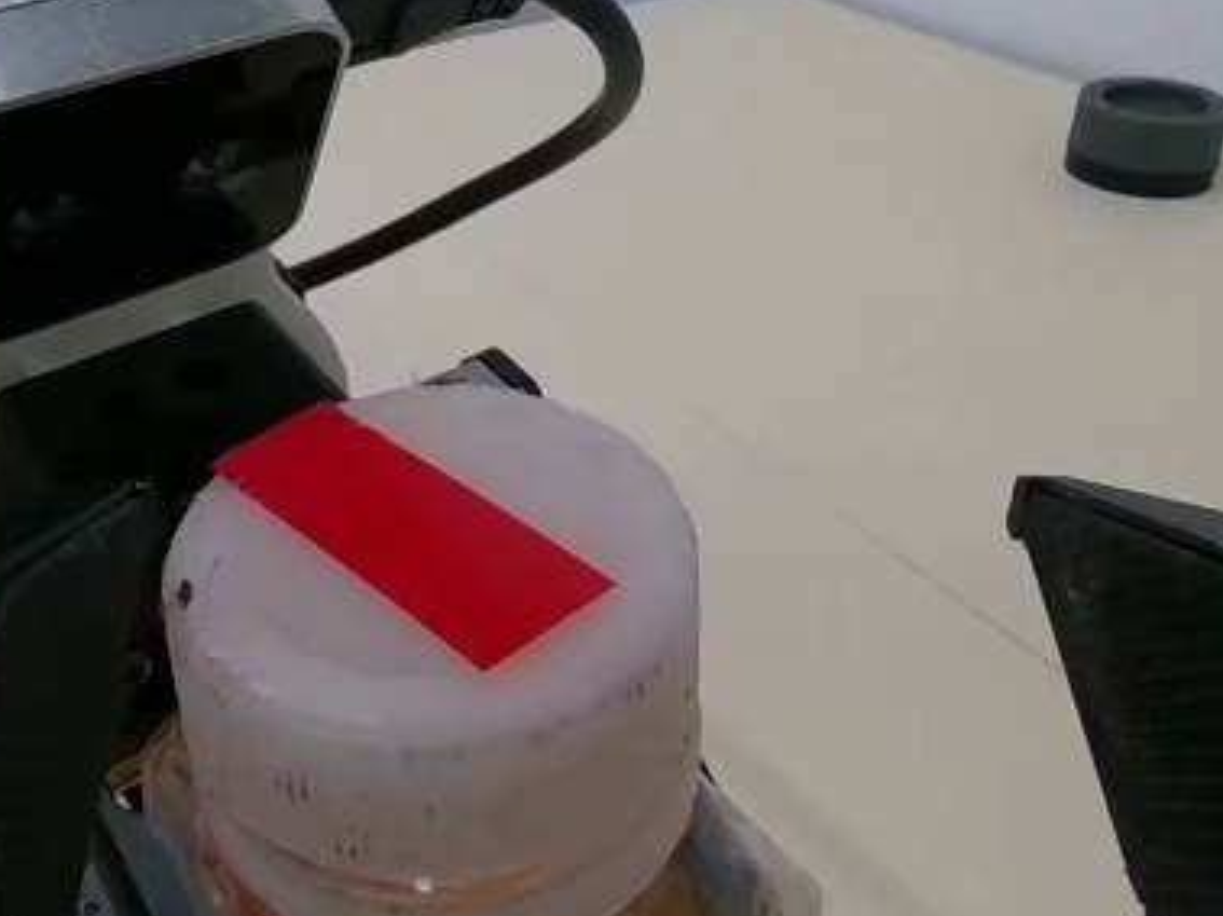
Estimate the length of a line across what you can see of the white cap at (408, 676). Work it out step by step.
True size: about 3.9 cm
Opposite edges: (179, 676), (697, 676)
Size in pixels = 697 - 179 = 518 px
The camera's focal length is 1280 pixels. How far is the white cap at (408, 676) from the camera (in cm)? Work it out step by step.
Depth = focal length * true size / size in pixels = 1280 * 3.9 / 518 = 9.6 cm
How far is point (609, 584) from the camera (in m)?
0.10
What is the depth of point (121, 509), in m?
0.09
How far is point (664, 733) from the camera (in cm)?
9.6
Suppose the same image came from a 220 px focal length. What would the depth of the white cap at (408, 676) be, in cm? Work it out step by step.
Depth = focal length * true size / size in pixels = 220 * 3.9 / 518 = 1.7 cm
